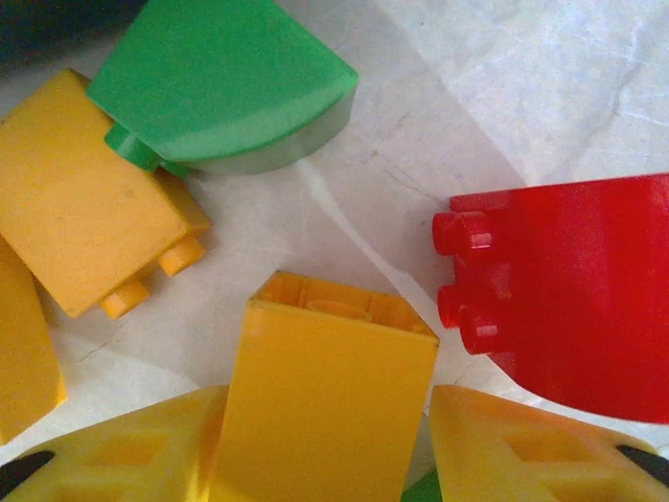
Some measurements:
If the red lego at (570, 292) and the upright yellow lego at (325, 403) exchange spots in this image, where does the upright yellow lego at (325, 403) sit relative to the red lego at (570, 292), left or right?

right

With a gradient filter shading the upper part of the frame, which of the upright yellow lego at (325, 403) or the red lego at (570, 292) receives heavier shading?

the red lego

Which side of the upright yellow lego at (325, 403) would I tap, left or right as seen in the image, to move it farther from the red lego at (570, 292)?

right

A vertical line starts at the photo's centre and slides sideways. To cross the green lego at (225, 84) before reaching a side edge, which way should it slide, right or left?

left

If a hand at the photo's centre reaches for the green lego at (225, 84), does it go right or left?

left

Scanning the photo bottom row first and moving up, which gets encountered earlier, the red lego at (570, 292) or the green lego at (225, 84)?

the red lego

